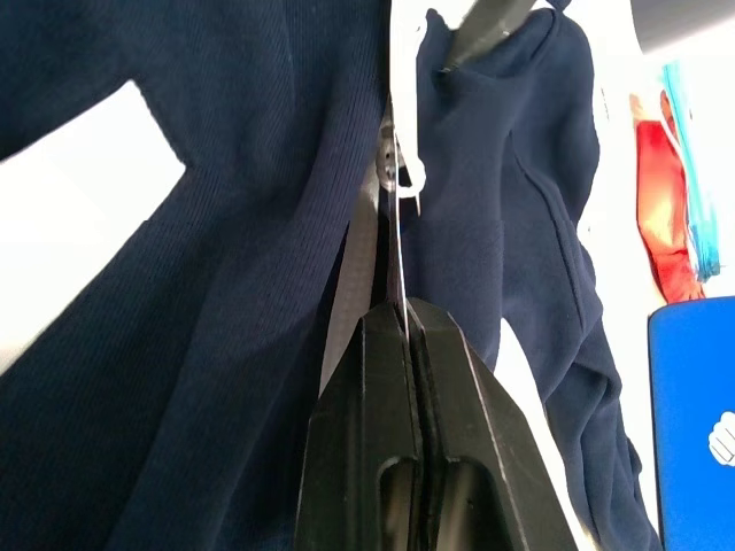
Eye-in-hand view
Input: How far off is the spot at (51, 195) from the spot at (642, 217)?
[A] 53.9cm
[B] 25.8cm
Output: [A]
Input: Going by depth from the camera, is the spot at (500, 232) the nearer one relative to the spot at (51, 195)?
[A] No
[B] Yes
Output: [A]
Input: I need to know which is nearer the camera, the spot at (173, 435) or the spot at (476, 196).
[A] the spot at (476, 196)
[B] the spot at (173, 435)
Output: [B]
Input: Give the depth of the spot at (642, 217) relative to the camera.
[A] 74.4cm
[B] 114.9cm
[C] 48.1cm
Output: [C]
Input: Is distance camera to the spot at (533, 260) smaller than 9cm?
[A] No
[B] Yes
Output: [A]
